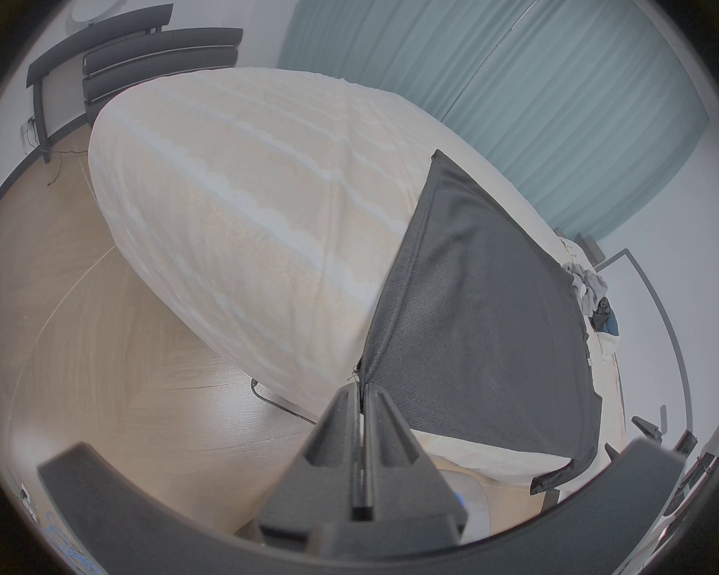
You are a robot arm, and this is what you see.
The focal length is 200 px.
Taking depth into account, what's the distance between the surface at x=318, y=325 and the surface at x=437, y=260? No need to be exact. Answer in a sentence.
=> It comes to 12 centimeters.
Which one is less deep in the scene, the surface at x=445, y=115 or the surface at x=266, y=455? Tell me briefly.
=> The surface at x=266, y=455, I think.
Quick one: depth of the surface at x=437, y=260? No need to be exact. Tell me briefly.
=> Around 17 centimeters.
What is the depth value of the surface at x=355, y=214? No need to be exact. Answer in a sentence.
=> I'd estimate 15 centimeters.
